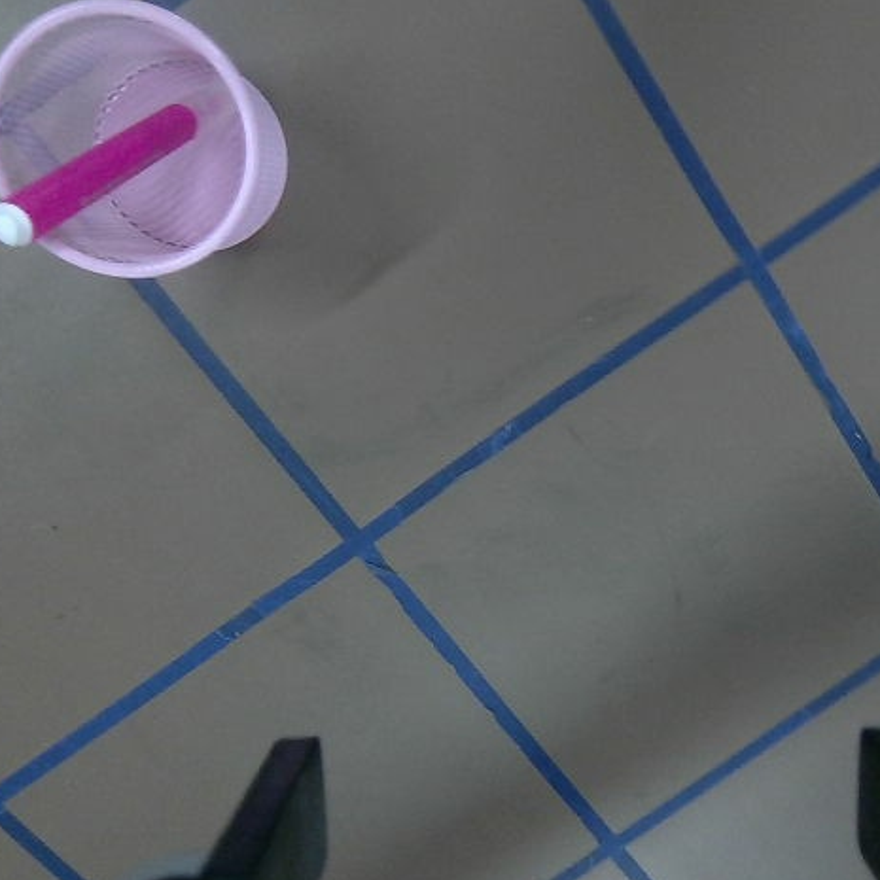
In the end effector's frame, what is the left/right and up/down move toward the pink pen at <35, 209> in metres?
Left: 0.172 m, up: 0.117 m
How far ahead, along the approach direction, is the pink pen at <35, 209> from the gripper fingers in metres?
0.141 m
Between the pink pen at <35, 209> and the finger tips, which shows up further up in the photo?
The pink pen at <35, 209>
